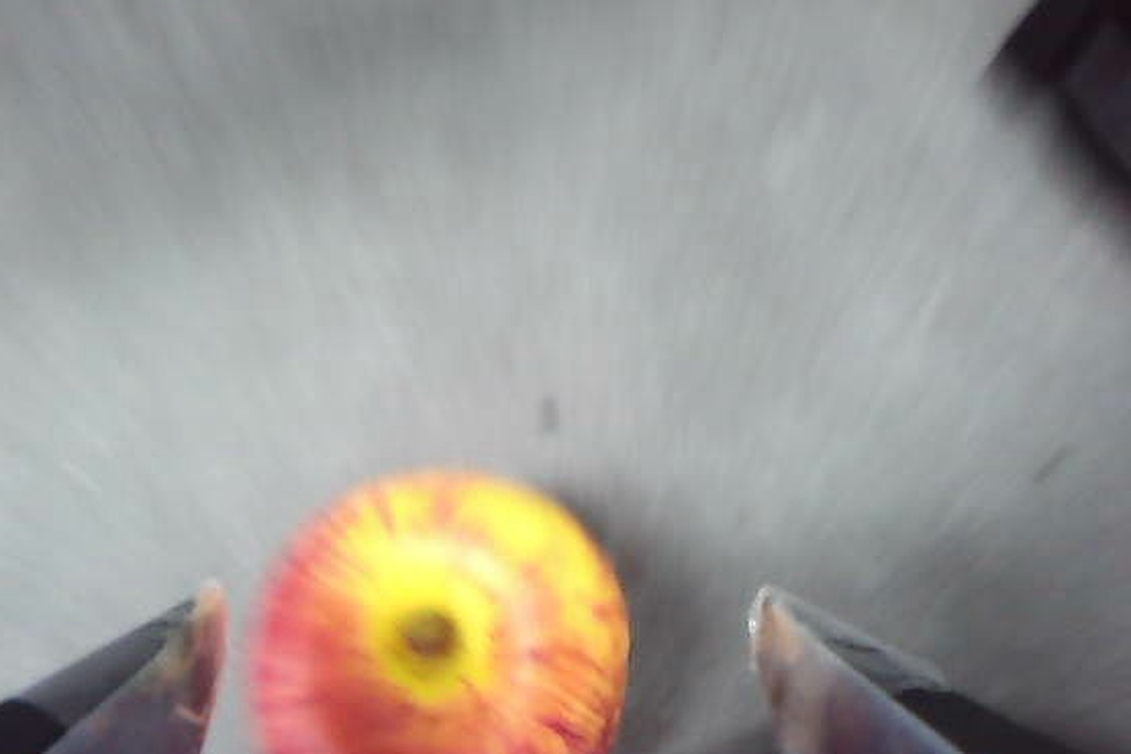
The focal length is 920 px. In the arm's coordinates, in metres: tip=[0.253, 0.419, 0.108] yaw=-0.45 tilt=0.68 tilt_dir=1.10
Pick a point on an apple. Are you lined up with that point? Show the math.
Apple: pixel (439, 640)
Where the gripper would land if lowered straight down: (488, 631)
Offset right in the picture ~ -0.009 m
Offset up in the picture ~ -0.001 m
Picture right, in the arm's axes = (cos(yaw), sin(yaw)) = (cos(-0.45), sin(-0.45)) = (0.900, -0.435)
Picture up, in the arm's axes = (-sin(yaw), cos(yaw)) = (0.435, 0.900)
Move = offset right * picture right + offset up * picture up = -0.009 * (0.900, -0.435) + (-0.001) * (0.435, 0.900) = (-0.009, 0.003) m
Target = tip + move = (0.253, 0.419) + (-0.009, 0.003) = (0.244, 0.422) m
Length of the move = sqrt((-0.009)**2 + 0.003**2) = 0.009 m
Lined up (within 0.02 m)? 0.009 < 0.02, so yes
